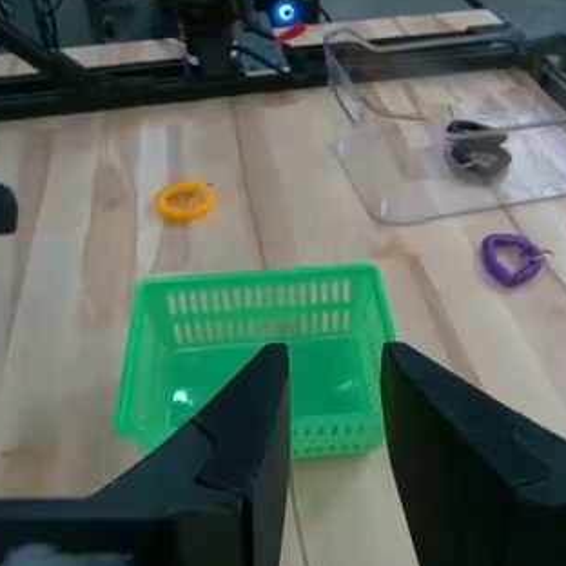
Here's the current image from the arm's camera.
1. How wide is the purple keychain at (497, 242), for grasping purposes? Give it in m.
Somewhere near 0.046m.
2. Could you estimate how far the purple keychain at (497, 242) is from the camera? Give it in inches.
The camera is 18.5in from the purple keychain at (497, 242).
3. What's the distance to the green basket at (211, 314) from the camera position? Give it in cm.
The camera is 38.5cm from the green basket at (211, 314).
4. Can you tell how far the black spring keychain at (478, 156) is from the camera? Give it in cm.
It's about 45.7cm away.
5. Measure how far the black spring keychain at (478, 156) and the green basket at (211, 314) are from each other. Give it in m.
0.240m or so.
